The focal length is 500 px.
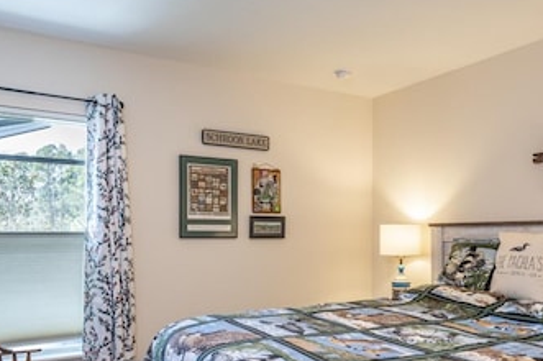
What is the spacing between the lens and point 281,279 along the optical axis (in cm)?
397

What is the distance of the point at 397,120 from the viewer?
14.0 ft

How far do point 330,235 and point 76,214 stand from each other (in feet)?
6.55

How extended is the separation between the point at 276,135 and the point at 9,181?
74.4 inches

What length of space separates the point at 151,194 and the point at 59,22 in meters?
1.15

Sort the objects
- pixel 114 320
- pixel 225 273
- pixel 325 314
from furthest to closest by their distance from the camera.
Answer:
pixel 225 273 > pixel 114 320 > pixel 325 314

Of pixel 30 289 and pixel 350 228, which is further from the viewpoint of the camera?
pixel 350 228

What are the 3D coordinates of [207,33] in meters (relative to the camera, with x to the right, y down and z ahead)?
(-0.38, -0.87, 3.22)

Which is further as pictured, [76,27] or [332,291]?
[332,291]

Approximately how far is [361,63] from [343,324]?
2.02m

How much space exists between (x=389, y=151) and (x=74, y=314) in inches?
109

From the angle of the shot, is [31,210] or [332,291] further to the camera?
[332,291]

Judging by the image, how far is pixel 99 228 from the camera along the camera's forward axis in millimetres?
3199

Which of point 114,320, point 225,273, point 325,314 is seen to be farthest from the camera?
point 225,273

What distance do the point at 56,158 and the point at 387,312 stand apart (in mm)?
2321

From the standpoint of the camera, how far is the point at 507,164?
332 cm

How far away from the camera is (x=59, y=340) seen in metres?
3.29

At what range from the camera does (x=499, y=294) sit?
283cm

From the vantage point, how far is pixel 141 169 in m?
3.50

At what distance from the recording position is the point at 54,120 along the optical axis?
3332 mm

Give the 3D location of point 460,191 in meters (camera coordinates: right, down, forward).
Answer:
(1.41, 0.09, 3.65)

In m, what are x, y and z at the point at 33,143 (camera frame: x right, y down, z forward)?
(-1.49, -0.21, 3.32)

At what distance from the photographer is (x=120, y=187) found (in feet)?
10.8
